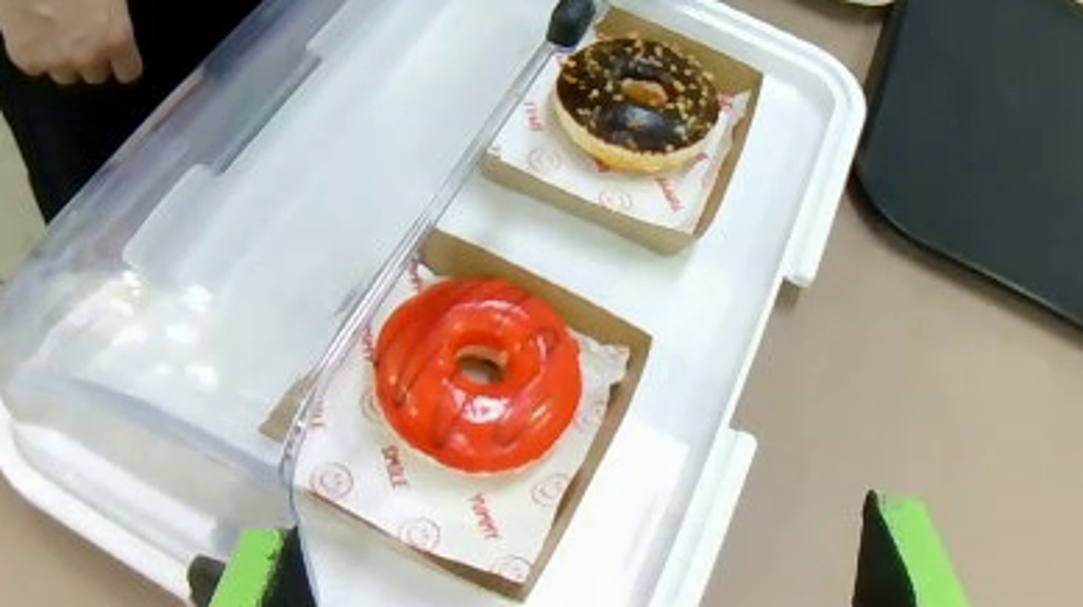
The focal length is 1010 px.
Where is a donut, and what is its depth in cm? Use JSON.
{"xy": [480, 363], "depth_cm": 44.2}
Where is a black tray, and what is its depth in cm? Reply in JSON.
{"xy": [1023, 148], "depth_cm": 63.2}
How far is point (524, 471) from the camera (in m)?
0.432
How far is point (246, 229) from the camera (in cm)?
49.9
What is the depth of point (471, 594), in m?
0.406
